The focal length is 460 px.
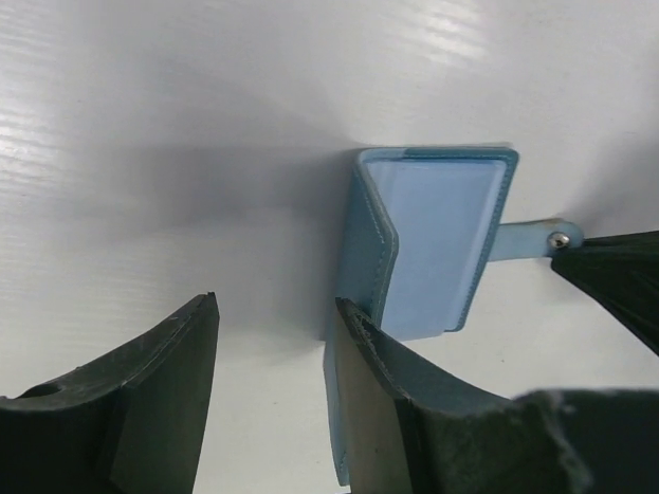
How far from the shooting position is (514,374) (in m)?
0.321

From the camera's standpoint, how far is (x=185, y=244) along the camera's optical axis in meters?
0.181

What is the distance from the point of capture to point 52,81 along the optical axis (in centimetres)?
13.7

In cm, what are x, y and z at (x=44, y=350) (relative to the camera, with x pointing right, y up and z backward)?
(-11.8, -4.3, -17.9)

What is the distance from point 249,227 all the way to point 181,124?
50 millimetres

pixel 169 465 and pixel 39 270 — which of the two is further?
pixel 39 270

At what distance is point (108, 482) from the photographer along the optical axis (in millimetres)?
61

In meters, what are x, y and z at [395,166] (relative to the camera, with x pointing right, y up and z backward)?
(0.027, 0.034, -0.196)

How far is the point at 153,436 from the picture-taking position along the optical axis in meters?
0.079

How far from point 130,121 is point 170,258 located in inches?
2.22

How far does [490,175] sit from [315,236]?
8.5 cm

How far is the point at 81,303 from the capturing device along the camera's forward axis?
175 millimetres

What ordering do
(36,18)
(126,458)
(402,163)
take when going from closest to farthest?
(126,458) → (36,18) → (402,163)

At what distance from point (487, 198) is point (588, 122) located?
0.064 meters

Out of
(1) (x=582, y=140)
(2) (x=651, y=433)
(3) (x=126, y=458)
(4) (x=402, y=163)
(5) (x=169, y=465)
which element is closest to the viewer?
(2) (x=651, y=433)

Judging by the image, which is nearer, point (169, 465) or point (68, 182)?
point (169, 465)

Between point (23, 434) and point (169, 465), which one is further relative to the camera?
point (169, 465)

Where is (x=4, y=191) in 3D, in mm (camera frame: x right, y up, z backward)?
(-110, 19, -145)

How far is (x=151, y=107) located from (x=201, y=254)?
61mm

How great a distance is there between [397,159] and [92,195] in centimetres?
12.1

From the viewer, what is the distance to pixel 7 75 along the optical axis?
0.131 m

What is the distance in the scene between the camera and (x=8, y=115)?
0.446ft

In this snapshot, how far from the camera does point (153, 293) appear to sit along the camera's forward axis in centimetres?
18.6
